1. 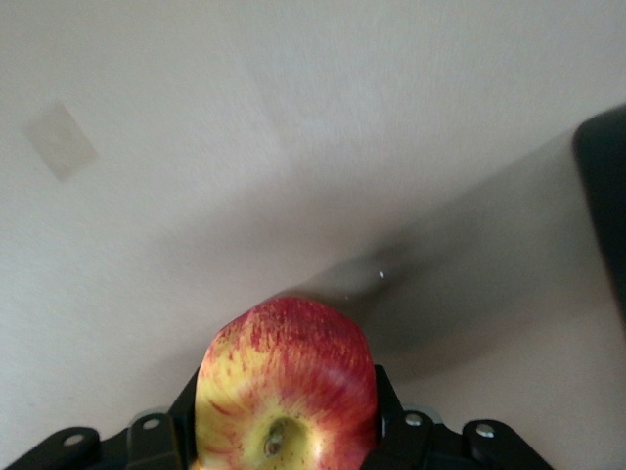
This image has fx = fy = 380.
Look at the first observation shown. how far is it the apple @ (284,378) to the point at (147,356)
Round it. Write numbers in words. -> eleven centimetres
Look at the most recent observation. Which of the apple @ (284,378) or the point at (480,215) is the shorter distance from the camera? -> the apple @ (284,378)
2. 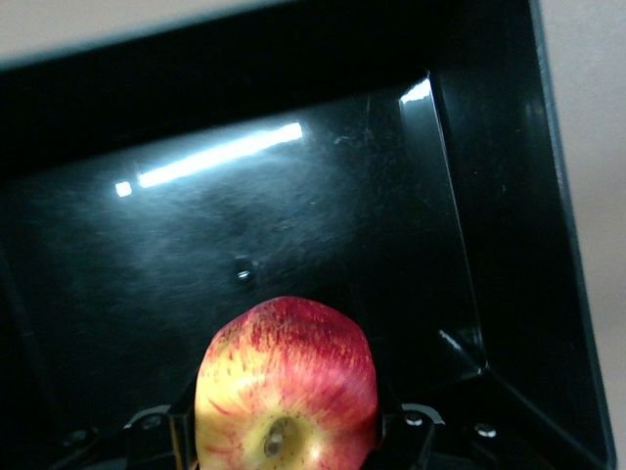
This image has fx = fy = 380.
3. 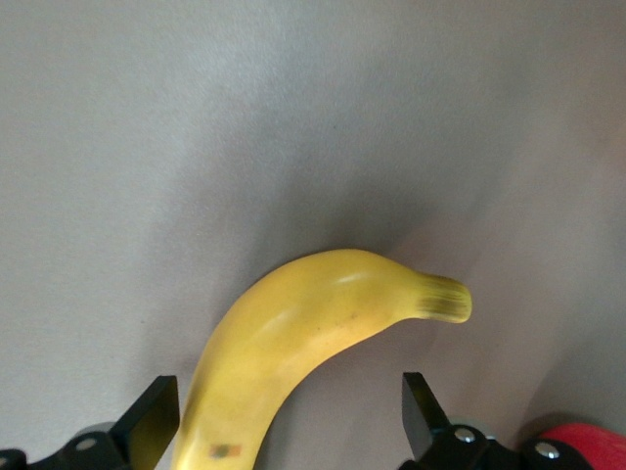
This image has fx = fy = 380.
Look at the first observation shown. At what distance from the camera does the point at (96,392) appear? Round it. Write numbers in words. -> nineteen centimetres
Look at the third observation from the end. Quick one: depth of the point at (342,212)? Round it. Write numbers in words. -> seventeen centimetres
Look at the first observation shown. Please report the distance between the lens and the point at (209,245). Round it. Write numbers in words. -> eighteen centimetres
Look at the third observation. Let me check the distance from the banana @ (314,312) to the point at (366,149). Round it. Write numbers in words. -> seven centimetres
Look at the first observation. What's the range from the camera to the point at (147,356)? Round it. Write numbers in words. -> nineteen centimetres
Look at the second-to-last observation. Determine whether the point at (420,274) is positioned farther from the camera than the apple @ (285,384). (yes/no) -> yes
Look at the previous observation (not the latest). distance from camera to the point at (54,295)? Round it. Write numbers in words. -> twenty-five centimetres
